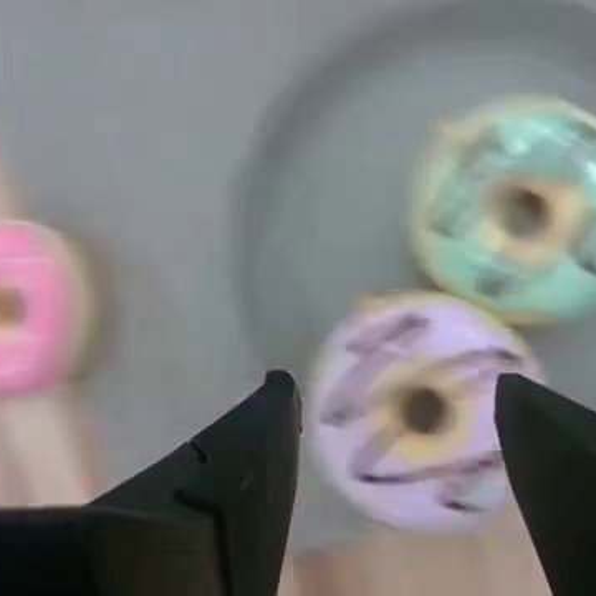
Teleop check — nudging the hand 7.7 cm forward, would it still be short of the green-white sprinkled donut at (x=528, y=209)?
Yes

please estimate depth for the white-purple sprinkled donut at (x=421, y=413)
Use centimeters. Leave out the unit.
18.5

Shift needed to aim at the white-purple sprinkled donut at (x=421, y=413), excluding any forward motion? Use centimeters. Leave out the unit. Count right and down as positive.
1.5, 4.5

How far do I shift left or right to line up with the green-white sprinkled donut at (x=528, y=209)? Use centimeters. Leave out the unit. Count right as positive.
5.4

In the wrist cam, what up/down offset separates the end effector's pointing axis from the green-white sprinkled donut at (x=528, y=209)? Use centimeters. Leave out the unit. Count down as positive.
-1.9

